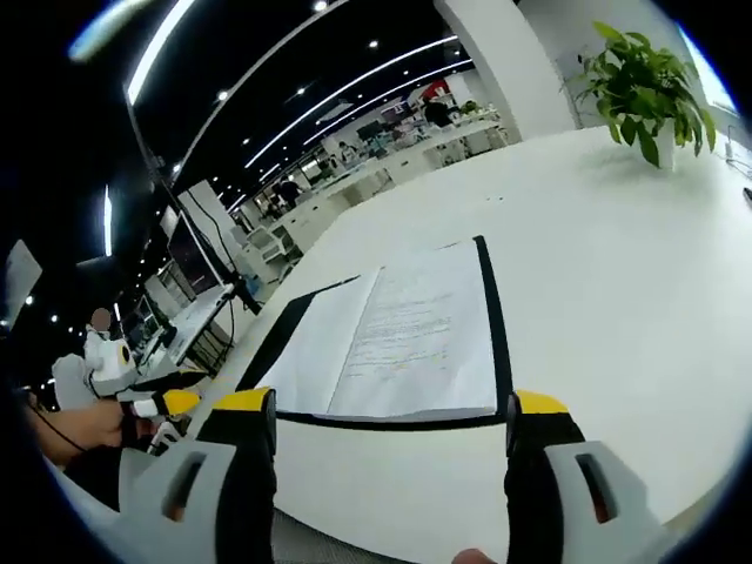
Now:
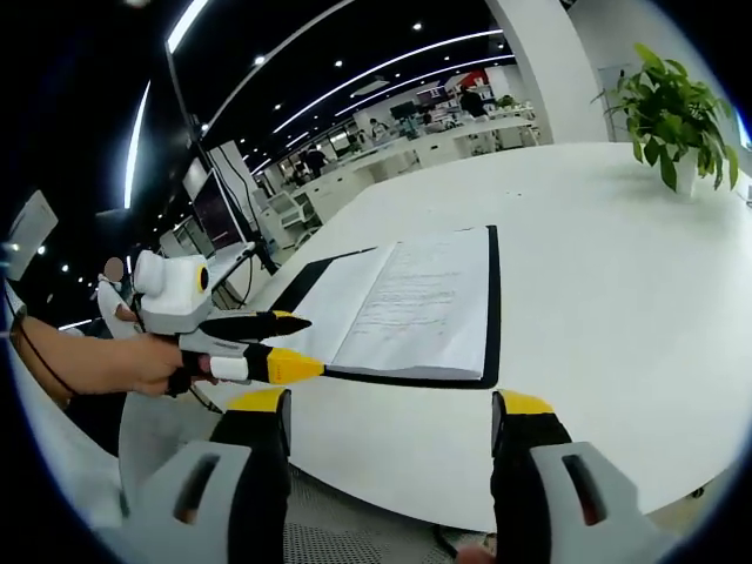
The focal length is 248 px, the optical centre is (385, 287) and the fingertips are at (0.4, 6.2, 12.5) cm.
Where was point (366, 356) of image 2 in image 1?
[364, 403]
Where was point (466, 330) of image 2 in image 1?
[470, 361]
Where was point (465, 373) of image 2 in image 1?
[477, 410]
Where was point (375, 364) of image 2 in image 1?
[375, 411]
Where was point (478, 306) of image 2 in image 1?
[480, 331]
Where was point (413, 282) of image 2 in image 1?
[403, 312]
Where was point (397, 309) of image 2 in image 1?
[390, 345]
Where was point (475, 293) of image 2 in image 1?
[473, 316]
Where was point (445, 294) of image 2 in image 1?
[440, 321]
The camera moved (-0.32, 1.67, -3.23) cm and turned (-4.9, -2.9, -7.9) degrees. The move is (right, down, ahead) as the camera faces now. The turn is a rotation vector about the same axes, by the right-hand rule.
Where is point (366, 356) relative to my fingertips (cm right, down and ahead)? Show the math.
Match in image 1: (364, 403)
Lens distortion: too large to triangulate
Estimated depth ≈ 29.0 cm
Right of the camera ≈ -2.3 cm
Down from the camera ≈ 8.4 cm
Offset = (right, down, depth) - fingertips = (-2.3, 8.4, 29.0) - (0.4, 6.2, 12.5) = (-2.7, 2.2, 16.5) cm
Would closing now pinch that exact spot? no
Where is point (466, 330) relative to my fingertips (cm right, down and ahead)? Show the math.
Match in image 1: (470, 361)
Lens distortion: too large to triangulate
Estimated depth ≈ 25.7 cm
Right of the camera ≈ 8.8 cm
Down from the camera ≈ 4.7 cm
Offset = (right, down, depth) - fingertips = (8.8, 4.7, 25.7) - (0.4, 6.2, 12.5) = (8.4, -1.5, 13.2) cm
Would closing now pinch that exact spot? no
